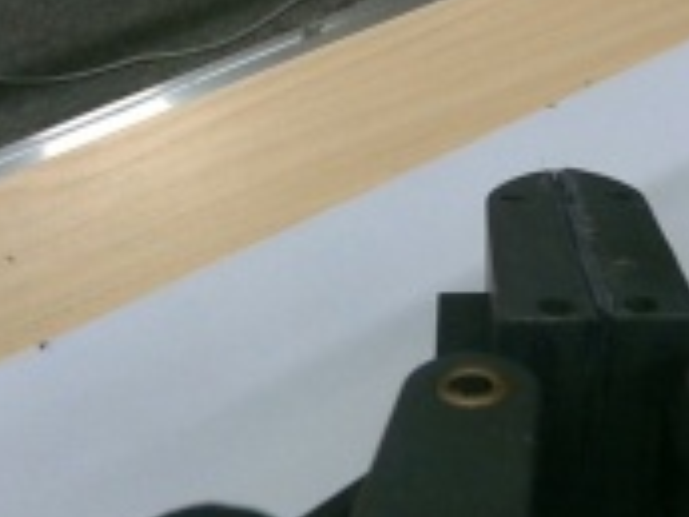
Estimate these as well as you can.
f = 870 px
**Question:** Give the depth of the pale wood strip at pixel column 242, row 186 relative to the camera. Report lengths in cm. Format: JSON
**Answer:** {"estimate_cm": 35.7}

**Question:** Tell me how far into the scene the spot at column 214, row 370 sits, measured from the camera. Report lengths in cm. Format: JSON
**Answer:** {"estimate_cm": 29.0}

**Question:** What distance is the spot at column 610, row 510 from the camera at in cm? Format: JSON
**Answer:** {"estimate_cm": 8.2}

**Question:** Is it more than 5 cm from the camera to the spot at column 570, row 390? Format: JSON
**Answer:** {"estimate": true}

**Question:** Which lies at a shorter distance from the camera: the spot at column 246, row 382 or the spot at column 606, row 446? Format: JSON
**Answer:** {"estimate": "spot at column 606, row 446"}

